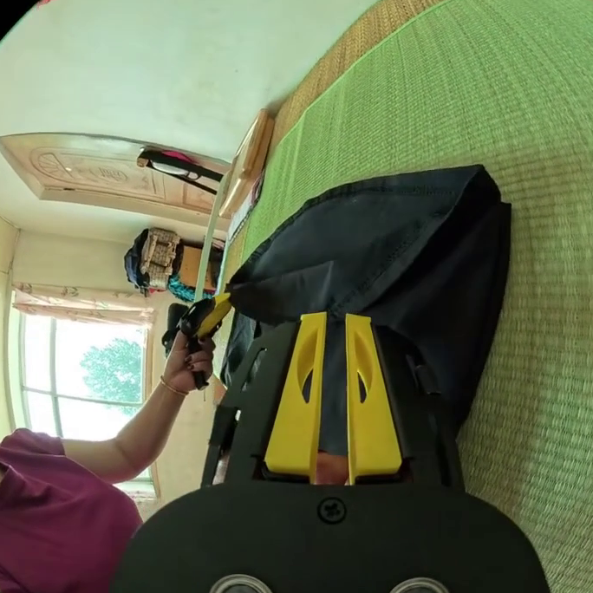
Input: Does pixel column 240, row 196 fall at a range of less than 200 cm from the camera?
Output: Yes
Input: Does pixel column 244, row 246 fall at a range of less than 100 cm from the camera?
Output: Yes
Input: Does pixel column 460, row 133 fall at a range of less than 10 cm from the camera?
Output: No
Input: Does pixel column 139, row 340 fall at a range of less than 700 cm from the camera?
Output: Yes
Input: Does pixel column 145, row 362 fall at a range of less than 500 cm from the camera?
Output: Yes
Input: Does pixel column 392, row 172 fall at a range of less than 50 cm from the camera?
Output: Yes
